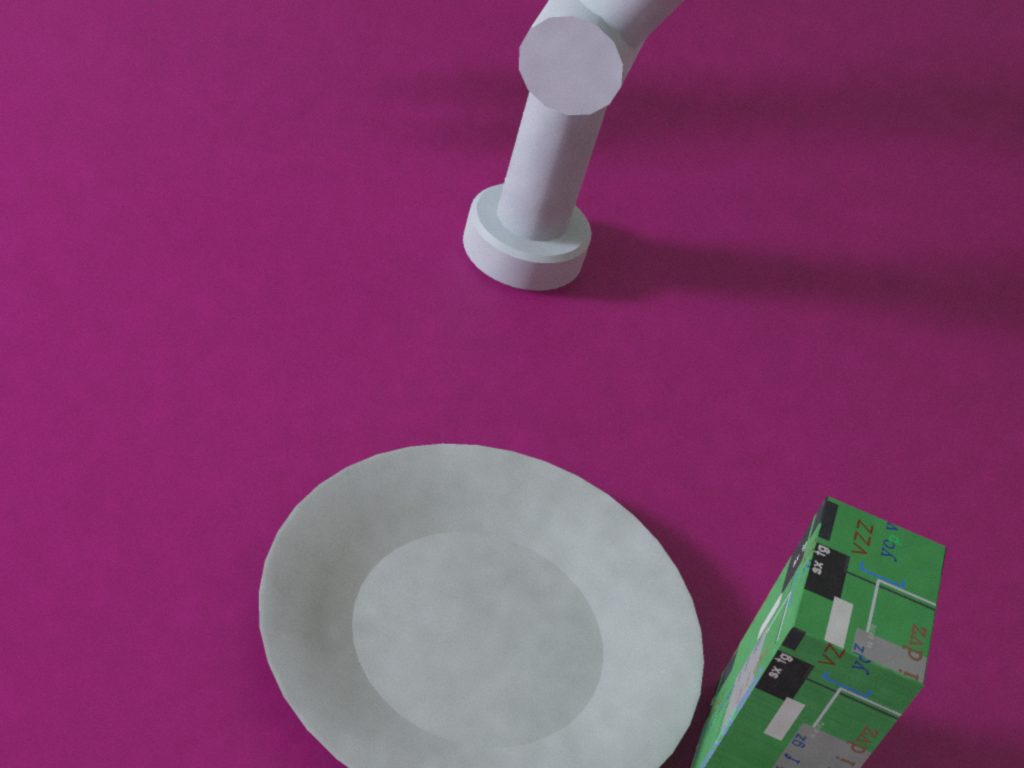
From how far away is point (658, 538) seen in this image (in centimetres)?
90.3

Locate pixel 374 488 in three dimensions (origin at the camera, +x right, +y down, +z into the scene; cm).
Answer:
(-8.4, 6.4, 85.5)

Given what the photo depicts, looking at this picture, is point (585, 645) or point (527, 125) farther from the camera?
point (527, 125)

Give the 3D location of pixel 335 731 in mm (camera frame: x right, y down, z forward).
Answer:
(-92, 182, 729)

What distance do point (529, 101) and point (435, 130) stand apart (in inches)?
8.18

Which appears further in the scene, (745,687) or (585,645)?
(585,645)

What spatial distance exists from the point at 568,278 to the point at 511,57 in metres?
0.32

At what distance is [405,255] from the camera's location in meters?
1.05

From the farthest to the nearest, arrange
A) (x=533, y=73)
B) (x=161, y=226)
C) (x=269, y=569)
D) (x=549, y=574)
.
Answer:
(x=161, y=226) → (x=533, y=73) → (x=549, y=574) → (x=269, y=569)

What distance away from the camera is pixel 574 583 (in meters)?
0.85

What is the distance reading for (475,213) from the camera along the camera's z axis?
1.04m

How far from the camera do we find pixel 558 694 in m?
0.80

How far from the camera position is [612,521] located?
876mm

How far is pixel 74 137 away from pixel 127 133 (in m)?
0.04

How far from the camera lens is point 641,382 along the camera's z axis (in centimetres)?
100.5

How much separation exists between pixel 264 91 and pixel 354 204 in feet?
0.51

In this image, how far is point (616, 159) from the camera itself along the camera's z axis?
3.935ft
